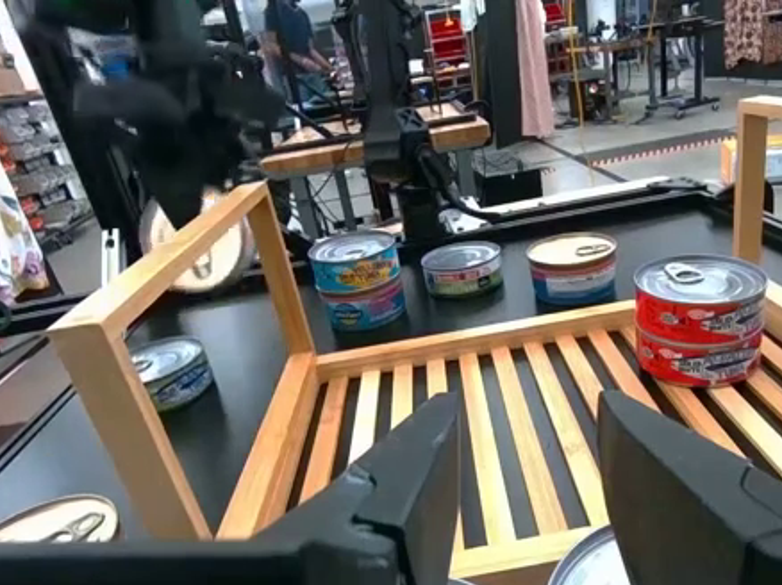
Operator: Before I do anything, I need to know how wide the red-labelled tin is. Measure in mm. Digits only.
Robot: 80
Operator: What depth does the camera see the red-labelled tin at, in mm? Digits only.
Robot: 375
